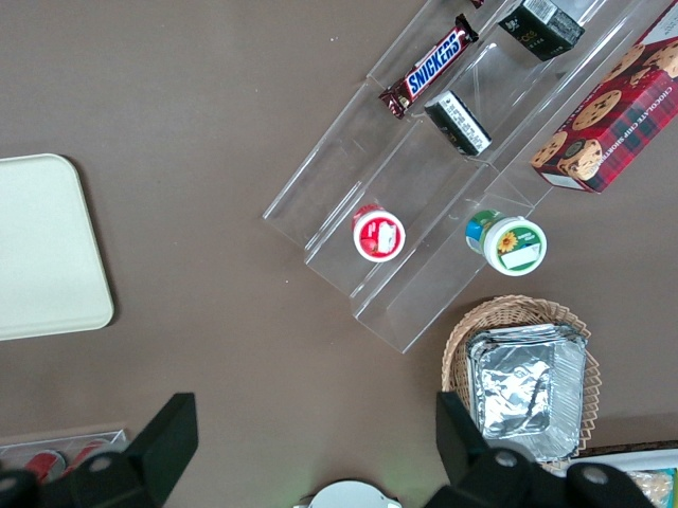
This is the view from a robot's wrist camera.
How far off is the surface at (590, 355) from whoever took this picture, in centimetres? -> approx. 61.9 cm
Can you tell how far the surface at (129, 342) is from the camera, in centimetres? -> approx. 62.2 cm
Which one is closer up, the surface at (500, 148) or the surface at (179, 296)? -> the surface at (500, 148)
